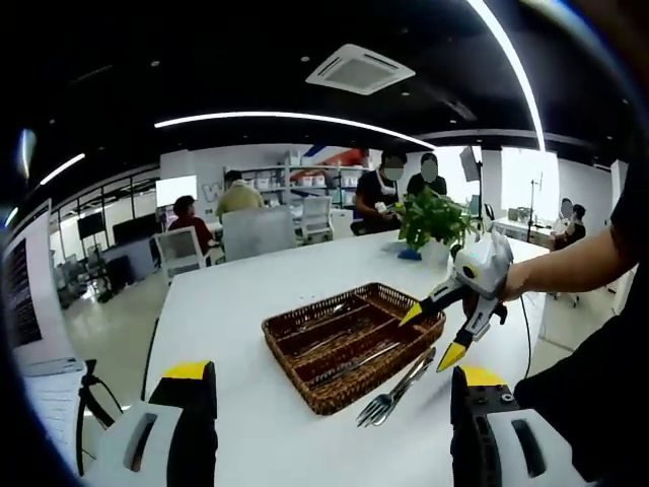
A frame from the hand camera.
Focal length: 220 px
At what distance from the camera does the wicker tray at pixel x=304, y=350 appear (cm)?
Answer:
Close to 42.6 cm.
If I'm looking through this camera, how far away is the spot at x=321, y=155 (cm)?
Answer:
It's roughly 527.6 cm from the lens.
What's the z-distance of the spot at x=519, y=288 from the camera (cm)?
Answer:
Approximately 24.7 cm.
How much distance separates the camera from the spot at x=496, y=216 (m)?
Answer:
Around 4.011 m.
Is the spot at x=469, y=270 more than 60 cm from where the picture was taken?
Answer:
No.
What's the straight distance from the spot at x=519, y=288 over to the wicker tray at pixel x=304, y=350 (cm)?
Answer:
Best guess: 42.4 cm.
